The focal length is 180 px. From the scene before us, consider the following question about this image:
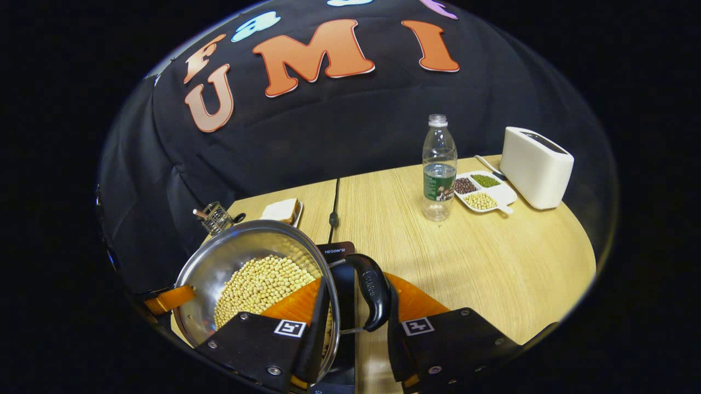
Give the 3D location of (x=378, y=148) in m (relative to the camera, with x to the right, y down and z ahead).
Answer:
(0.092, -0.207, 0.576)

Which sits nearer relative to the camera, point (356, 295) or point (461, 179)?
point (356, 295)

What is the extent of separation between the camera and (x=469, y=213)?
32.1 cm

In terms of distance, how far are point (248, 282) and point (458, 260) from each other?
13.37 inches

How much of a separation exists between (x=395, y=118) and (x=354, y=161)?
22.4cm

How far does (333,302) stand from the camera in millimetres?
110

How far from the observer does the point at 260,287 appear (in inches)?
7.50

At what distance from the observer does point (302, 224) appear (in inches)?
16.83

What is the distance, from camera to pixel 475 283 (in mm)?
196

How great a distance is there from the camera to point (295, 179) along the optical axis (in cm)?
64.3

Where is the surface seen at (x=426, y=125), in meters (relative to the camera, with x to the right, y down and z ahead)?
(0.257, -0.298, 0.510)

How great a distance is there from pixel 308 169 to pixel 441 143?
486 millimetres

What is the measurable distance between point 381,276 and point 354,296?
0.311 feet

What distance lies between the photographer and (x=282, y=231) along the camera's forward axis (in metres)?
0.196

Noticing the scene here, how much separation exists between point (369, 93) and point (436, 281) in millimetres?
581

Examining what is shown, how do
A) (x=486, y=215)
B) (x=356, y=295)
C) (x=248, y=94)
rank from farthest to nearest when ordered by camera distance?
(x=248, y=94), (x=486, y=215), (x=356, y=295)

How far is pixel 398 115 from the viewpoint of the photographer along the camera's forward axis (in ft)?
1.638

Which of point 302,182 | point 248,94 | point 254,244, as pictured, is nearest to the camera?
point 254,244

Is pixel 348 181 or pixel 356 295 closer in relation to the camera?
pixel 356 295

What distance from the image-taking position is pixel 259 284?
0.194 metres

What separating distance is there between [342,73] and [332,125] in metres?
0.208

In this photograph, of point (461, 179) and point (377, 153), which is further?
point (377, 153)

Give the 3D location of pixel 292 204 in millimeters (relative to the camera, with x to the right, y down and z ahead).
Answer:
(-157, 9, 447)
